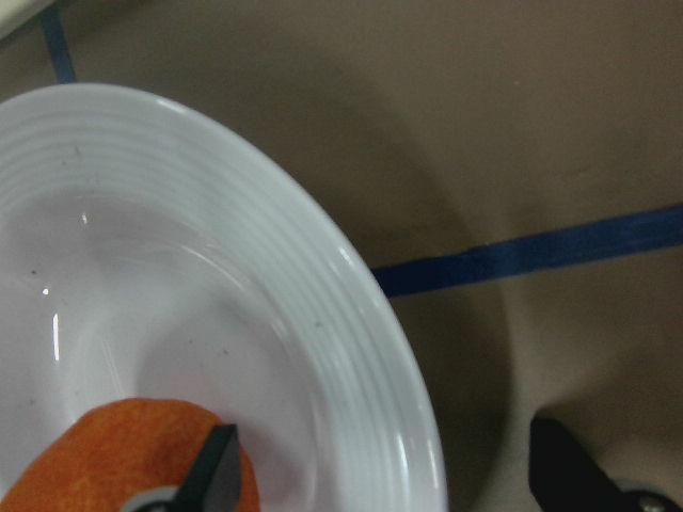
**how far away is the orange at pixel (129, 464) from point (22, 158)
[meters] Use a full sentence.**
The actual distance between point (22, 158) and the orange at pixel (129, 464) is close to 0.102 meters.

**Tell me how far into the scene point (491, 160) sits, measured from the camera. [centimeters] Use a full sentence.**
The z-distance from the camera to point (491, 160) is 13.2 centimeters.

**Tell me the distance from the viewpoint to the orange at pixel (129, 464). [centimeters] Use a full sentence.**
Seen from the camera, the orange at pixel (129, 464) lies at a depth of 13.3 centimeters.

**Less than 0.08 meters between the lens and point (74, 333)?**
no

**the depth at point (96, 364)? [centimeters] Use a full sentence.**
Looking through the camera, point (96, 364) is about 19.4 centimeters away.

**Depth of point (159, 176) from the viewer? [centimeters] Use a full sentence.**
In this image, the depth of point (159, 176) is roughly 14.1 centimeters.

